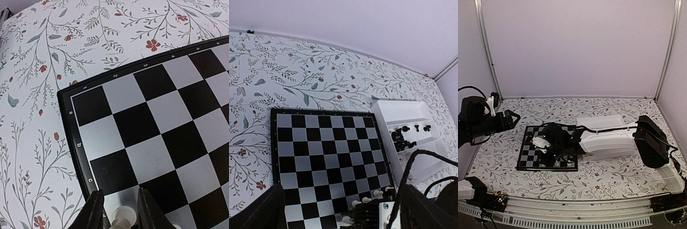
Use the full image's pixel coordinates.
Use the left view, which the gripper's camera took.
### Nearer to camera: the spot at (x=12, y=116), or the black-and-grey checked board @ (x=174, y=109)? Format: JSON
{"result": "black-and-grey checked board @ (x=174, y=109)"}

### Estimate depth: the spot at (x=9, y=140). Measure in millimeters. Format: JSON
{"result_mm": 168}

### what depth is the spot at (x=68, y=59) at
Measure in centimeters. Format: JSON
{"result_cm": 19.1}

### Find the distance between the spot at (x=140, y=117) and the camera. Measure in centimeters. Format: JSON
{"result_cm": 13.7}

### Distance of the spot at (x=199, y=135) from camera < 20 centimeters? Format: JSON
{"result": true}

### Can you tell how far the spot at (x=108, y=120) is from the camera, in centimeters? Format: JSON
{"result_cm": 14.0}

